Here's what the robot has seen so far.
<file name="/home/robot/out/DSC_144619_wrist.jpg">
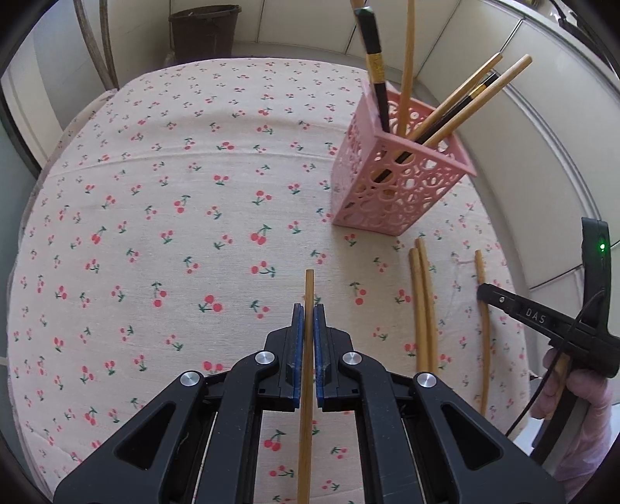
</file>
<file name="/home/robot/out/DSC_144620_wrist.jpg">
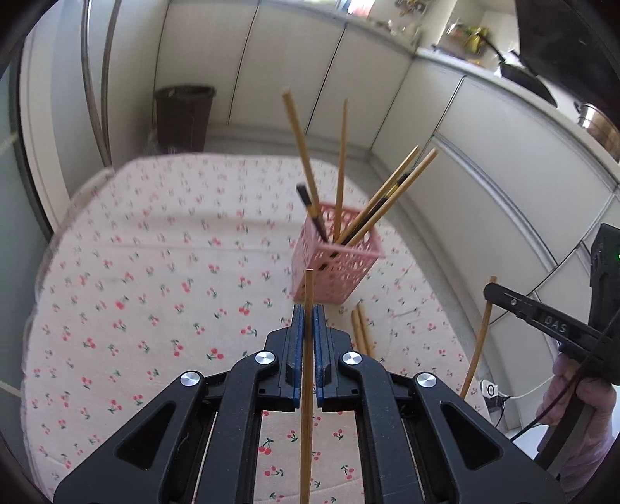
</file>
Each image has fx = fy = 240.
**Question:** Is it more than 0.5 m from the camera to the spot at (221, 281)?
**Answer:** No

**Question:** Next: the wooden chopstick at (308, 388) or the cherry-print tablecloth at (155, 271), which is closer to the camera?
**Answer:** The wooden chopstick

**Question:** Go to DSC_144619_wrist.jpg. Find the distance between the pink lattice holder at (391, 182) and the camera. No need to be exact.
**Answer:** 0.15 m

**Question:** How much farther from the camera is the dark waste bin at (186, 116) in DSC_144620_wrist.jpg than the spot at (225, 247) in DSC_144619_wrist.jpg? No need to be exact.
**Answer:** 0.51 m

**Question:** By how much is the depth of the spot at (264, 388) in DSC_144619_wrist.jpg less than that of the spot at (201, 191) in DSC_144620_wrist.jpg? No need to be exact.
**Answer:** 0.29 m

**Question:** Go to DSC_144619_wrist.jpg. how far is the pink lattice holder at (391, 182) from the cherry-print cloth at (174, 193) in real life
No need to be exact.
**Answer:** 0.18 m

